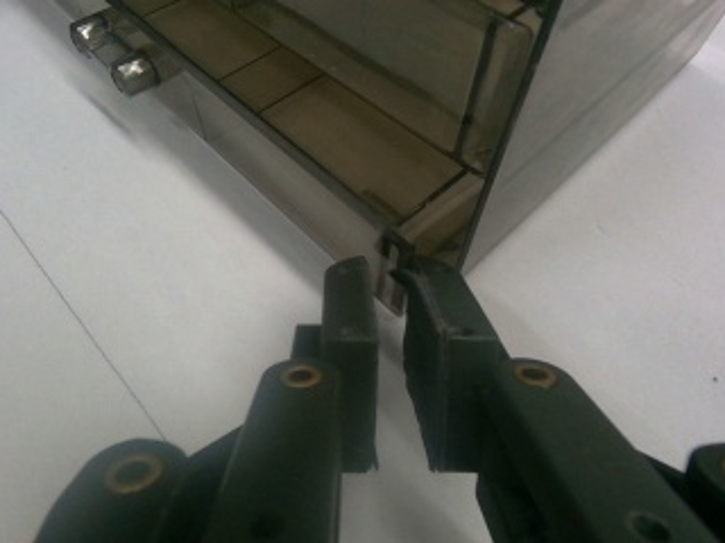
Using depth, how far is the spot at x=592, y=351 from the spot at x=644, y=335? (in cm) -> 1.4 cm.
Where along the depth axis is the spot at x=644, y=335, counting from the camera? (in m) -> 0.120 m.
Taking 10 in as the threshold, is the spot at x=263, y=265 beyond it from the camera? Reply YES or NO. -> NO.
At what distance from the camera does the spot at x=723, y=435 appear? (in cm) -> 10.9 cm.
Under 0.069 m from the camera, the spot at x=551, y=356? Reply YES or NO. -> NO.
